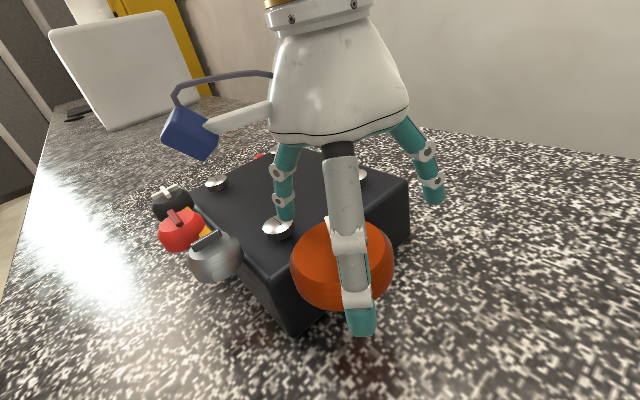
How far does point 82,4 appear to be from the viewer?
1.428 metres

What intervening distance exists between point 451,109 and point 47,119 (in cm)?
466.2

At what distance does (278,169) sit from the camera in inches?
9.52

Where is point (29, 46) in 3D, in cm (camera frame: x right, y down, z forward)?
(-326.7, -172.6, 323.0)

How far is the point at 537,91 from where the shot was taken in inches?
41.74

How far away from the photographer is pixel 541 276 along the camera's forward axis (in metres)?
0.325

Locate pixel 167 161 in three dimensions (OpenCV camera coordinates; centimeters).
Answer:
(-48.9, -12.3, 92.1)

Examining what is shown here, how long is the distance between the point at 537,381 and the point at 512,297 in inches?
3.37

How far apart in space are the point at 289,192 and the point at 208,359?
220mm

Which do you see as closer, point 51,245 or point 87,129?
point 51,245

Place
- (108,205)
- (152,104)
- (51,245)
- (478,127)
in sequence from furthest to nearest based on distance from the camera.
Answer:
(152,104)
(478,127)
(108,205)
(51,245)

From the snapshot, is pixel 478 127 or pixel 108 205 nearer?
pixel 108 205

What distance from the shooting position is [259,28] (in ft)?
7.143

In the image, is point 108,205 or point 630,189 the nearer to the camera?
point 630,189

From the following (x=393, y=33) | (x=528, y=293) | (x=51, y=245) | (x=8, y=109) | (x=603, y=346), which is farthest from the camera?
(x=8, y=109)

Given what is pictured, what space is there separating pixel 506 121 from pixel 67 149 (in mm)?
1980

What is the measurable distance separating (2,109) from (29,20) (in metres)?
1.035

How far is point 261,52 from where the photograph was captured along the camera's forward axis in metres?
2.317

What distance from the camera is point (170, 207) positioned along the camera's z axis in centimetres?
37.9

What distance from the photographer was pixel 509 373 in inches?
10.02

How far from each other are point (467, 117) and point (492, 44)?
303mm

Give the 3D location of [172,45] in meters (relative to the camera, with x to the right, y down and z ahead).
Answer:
(-0.758, -0.794, 1.477)

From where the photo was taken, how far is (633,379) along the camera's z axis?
0.766ft
